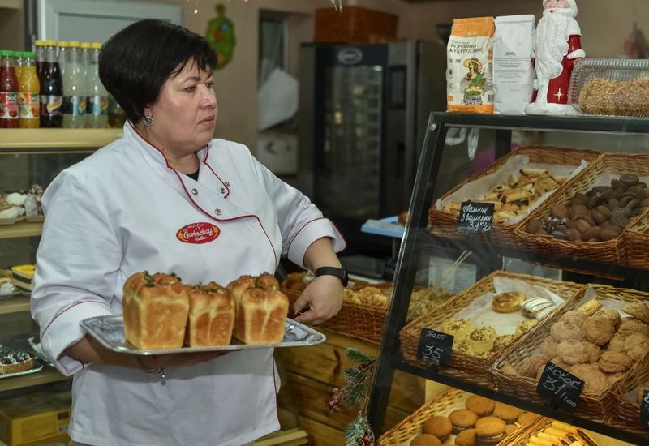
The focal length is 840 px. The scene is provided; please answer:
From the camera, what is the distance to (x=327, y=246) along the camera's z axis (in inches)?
91.5

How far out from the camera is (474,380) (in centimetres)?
213

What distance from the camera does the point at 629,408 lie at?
1.86m

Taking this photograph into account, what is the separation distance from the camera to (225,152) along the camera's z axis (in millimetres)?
2193

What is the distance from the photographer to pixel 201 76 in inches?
77.8

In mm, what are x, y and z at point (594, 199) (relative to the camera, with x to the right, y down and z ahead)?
(685, -59, 2143)

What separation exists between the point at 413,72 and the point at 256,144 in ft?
3.89

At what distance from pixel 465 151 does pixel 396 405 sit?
75 centimetres

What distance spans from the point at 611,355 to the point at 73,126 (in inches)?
81.3

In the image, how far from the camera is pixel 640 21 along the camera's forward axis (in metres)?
4.73

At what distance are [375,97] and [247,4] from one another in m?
0.99

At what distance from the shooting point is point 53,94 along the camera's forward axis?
10.1ft

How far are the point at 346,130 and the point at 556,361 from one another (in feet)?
11.3

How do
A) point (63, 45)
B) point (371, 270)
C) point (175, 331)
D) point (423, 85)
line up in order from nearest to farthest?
point (175, 331)
point (63, 45)
point (371, 270)
point (423, 85)

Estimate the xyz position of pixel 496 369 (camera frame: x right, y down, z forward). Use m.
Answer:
(0.42, 0.36, 2.08)

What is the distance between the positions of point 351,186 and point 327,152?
29 cm

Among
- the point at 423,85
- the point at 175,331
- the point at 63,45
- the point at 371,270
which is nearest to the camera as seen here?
the point at 175,331

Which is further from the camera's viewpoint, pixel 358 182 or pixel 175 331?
pixel 358 182

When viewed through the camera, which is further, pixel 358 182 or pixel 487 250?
pixel 358 182

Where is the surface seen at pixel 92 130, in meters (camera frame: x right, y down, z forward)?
(-0.85, -0.34, 3.10)

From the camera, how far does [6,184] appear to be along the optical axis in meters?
2.99

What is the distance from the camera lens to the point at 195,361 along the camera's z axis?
1.77 metres

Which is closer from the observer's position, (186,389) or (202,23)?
(186,389)
